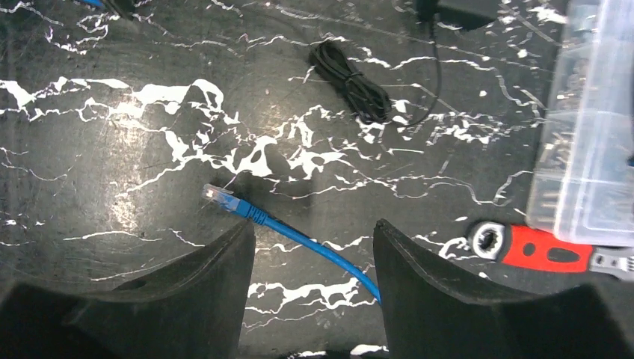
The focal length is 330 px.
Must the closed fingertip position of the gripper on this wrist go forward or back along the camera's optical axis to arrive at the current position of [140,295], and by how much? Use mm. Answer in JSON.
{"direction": "back", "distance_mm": 88}

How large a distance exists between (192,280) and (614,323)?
0.076 metres

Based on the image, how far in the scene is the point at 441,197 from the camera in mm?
260

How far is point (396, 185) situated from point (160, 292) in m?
0.205

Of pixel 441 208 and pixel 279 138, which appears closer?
pixel 279 138

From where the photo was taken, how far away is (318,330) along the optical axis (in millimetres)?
248

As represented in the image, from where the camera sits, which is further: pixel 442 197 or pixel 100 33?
pixel 442 197

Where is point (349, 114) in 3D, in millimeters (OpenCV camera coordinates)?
(23, -48, 230)

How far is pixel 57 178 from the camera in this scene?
0.619ft

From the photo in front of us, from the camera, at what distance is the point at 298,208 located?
0.230 metres

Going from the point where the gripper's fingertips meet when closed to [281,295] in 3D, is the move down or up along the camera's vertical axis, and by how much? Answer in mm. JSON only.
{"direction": "down", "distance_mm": 63}

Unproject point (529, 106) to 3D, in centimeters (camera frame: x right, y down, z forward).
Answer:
(17.9, -6.4, 27.0)

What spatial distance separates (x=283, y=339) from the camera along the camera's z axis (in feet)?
0.791

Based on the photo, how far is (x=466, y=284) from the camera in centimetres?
7.4

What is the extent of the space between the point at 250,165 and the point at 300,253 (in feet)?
0.238

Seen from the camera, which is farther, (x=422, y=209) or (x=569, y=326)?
(x=422, y=209)

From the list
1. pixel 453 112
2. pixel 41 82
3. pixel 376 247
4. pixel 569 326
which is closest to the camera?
pixel 569 326

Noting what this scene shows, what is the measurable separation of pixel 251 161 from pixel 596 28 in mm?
275

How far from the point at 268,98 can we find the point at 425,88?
0.385 ft

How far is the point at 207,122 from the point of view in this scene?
0.206m

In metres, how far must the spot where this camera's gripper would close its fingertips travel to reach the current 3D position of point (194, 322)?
0.080

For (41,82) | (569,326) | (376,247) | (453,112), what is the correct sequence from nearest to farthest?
(569,326) < (376,247) < (41,82) < (453,112)

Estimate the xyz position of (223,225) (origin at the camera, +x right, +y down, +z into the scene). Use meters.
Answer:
(-0.063, 0.029, 0.218)

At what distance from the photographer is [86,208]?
0.638ft

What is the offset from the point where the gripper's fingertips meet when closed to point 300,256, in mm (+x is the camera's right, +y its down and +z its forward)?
(-10, 35, 86)

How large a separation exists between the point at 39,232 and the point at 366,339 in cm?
23.7

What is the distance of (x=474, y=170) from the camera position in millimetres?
264
